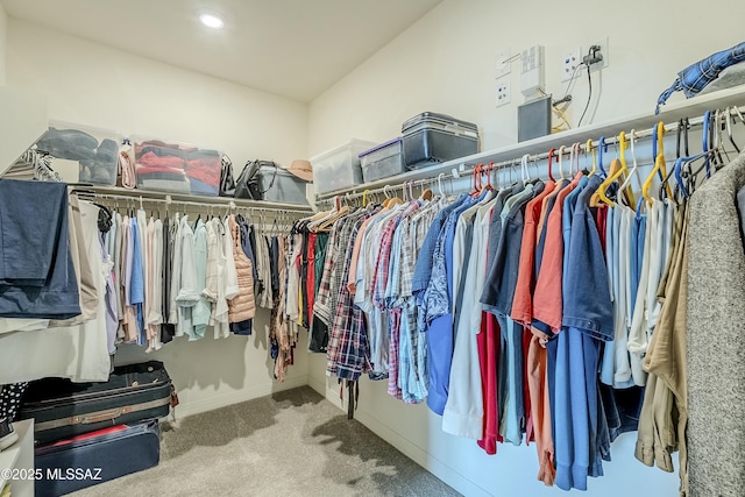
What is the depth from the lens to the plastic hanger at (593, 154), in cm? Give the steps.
Edges: (589, 138), (593, 174)
Physical span across the view: about 11.9 cm
Span in the image = sqrt((593 - 589)^2 + (174 - 138)^2) = 36 px
Focal length: about 360 px
Depth = focal length * physical span / span in the image = 360 * 11.9 / 36 = 119.0 cm
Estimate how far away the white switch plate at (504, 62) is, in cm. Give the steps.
Edges: (504, 50), (502, 76)
Physical span across the view: about 12.8 cm
Span in the image = sqrt((504 - 502)^2 + (76 - 50)^2) = 26 px
Depth = focal length * physical span / span in the image = 360 * 12.8 / 26 = 177.2 cm
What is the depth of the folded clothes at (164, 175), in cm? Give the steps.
Edges: (137, 173), (185, 175)
Physical span across the view: about 31.4 cm
Span in the image = sqrt((185 - 137)^2 + (175 - 173)^2) = 48 px
Depth = focal length * physical span / span in the image = 360 * 31.4 / 48 = 235.5 cm
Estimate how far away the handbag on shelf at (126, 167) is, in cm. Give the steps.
Edges: (128, 152), (125, 187)
Physical span across the view: about 23.1 cm
Span in the image = sqrt((128 - 125)^2 + (187 - 152)^2) = 35 px
Depth = focal length * physical span / span in the image = 360 * 23.1 / 35 = 237.6 cm
